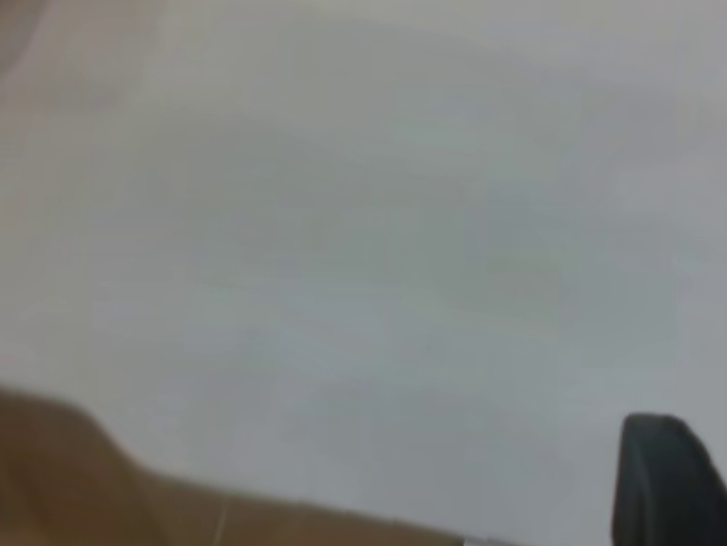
* **depth at point (376, 514):** 401 mm
* **point (399, 164) depth value:** 461 mm
* **range to point (22, 130):** 460 mm
* **farther from lens, point (646, 217) or point (704, 505):** point (646, 217)
* **point (452, 520) depth value:** 401 mm
* **range to point (143, 274):** 436 mm
* **Distance (point (704, 505), point (143, 274)):** 368 mm
